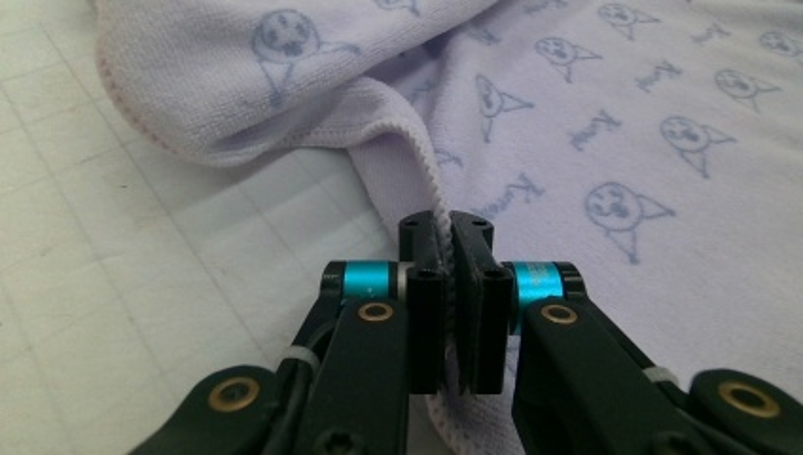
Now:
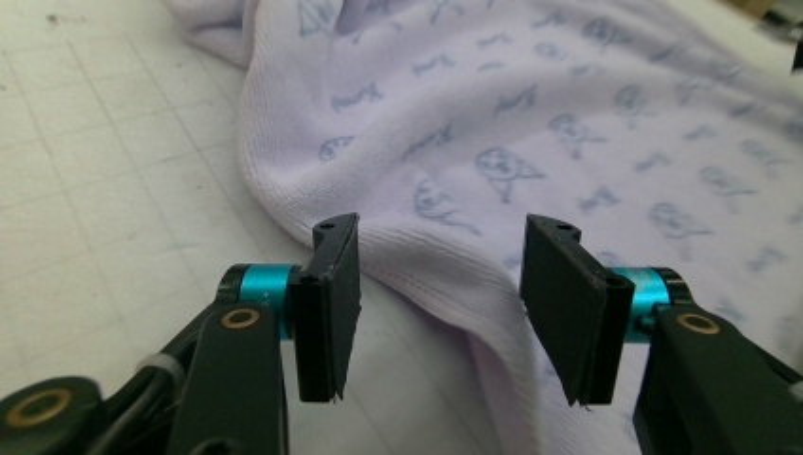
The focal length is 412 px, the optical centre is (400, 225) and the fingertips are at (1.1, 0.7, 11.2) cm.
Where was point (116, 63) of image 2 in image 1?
[29, 58]
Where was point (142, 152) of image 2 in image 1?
[59, 155]
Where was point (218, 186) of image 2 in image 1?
[145, 183]
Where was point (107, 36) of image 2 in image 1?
[19, 29]
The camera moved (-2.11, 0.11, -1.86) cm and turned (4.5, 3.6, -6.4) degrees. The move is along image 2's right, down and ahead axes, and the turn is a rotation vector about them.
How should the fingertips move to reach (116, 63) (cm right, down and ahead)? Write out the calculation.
Match in image 1: (29, 58)
Lens distortion: small
With the camera's turn undone = (29, 58) rotated by (-4.5, -3.6, 6.4) degrees = (13, 44)
Shift in x = 13 - 116 = -103 px
Pixels from centre = 13 - 400 = -387 px
Depth = (focal length × move right - pixels from centre × move ahead) / shift = (412 × (-2.11) - (-387) × (-1.86)) / (-103) = (-869.32 - 719.82) / (-103) = -1589.14 / (-103) = 15.4 cm
Right of the camera = (x - centre x) × depth / focal length = (116 - 400) × 15.4 / 412 = -10.6 cm
Down from the camera = (y - centre y) × depth / focal length = (63 - 225) × 15.4 / 412 = -6.1 cm
From the fingertips = (right, down, depth) - fingertips = (-10.6, -6.1, 15.4) - (1.1, 0.7, 11.2) = (-11.7, -6.8, 4.2) cm
Between the fingers? no
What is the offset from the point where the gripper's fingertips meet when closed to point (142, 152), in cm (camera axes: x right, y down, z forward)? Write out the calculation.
Match in image 1: (59, 155)
Lens distortion: small
With the camera's turn undone = (59, 155) rotated by (-4.5, -3.6, 6.4) degrees = (27, 144)
Shift in x = 27 - 142 = -115 px
Pixels from centre = 27 - 400 = -373 px
Depth = (focal length × move right - pixels from centre × move ahead) / shift = (412 × (-2.11) - (-373) × (-1.86)) / (-115) = (-869.32 - 693.78) / (-115) = -1563.1 / (-115) = 13.6 cm
Right of the camera = (x - centre x) × depth / focal length = (142 - 400) × 13.6 / 412 = -8.5 cm
Down from the camera = (y - centre y) × depth / focal length = (152 - 225) × 13.6 / 412 = -2.4 cm
From the fingertips = (right, down, depth) - fingertips = (-8.5, -2.4, 13.6) - (1.1, 0.7, 11.2) = (-9.6, -3.1, 2.4) cm
Between the fingers? no
